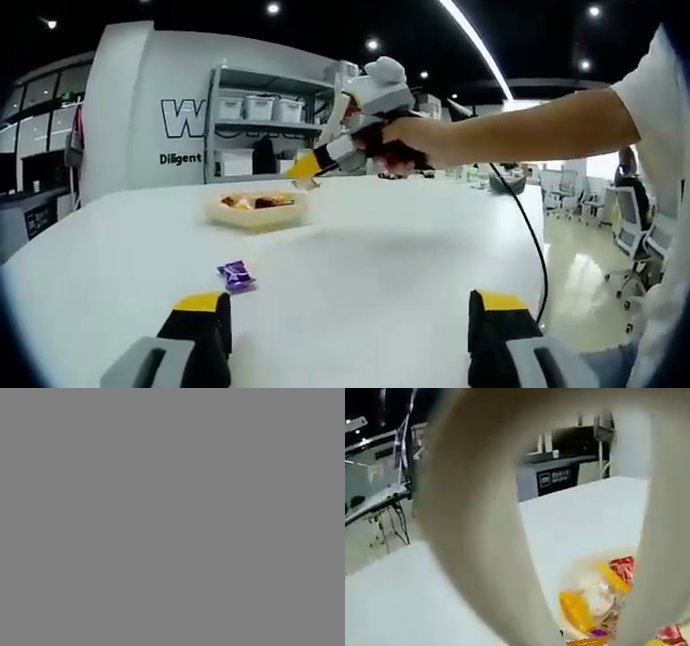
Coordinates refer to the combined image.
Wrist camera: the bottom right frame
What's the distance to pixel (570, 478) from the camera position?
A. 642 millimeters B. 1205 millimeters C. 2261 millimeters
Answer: C.
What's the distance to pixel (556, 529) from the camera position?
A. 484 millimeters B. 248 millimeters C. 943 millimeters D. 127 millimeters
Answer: A.
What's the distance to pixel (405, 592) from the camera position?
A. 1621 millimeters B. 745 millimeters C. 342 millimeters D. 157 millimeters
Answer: C.
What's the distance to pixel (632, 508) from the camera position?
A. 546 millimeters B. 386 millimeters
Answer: A.
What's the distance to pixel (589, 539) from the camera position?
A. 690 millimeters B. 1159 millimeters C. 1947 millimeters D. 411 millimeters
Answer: D.
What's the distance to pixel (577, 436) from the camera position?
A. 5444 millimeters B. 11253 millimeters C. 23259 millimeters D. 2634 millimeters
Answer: D.
